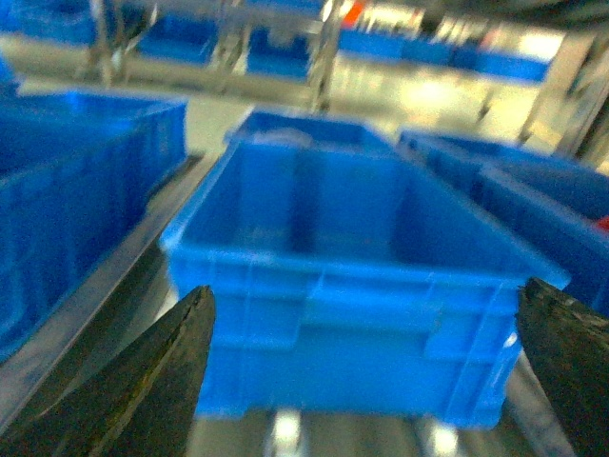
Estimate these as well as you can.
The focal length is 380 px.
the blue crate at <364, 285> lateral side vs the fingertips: Right.
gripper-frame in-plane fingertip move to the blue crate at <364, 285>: 3 cm to the right; 10 cm down.
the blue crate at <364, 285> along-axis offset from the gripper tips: 15 cm.
